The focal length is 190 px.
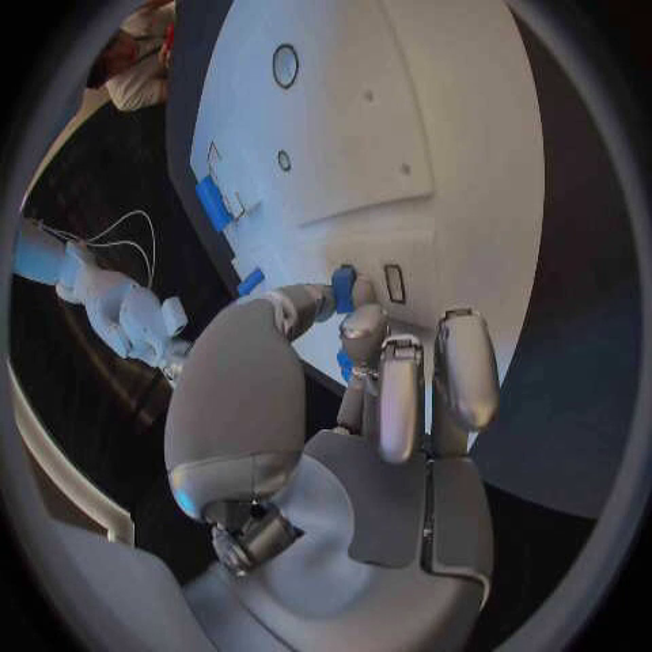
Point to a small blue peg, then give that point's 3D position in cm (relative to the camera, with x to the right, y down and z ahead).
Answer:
(344, 285), at (1.0, -2.1, 12.3)

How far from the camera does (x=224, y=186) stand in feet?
0.531

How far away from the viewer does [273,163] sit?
0.114 meters

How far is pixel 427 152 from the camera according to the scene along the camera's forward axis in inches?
2.38

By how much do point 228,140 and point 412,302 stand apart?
187mm

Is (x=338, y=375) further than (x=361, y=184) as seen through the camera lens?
Yes

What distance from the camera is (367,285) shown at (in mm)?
120

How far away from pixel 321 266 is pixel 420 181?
100 mm

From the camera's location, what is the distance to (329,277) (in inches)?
6.05

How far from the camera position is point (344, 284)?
123 millimetres

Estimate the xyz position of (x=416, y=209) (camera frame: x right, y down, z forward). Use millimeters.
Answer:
(45, -48, 82)

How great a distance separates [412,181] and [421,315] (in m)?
0.067

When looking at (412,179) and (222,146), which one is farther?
(222,146)

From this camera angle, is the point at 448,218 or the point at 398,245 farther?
the point at 398,245

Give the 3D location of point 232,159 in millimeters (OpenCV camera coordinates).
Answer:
(-89, -123, 129)

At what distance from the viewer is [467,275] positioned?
80mm

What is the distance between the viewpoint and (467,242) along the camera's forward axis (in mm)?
72

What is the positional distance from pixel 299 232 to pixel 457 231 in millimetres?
122
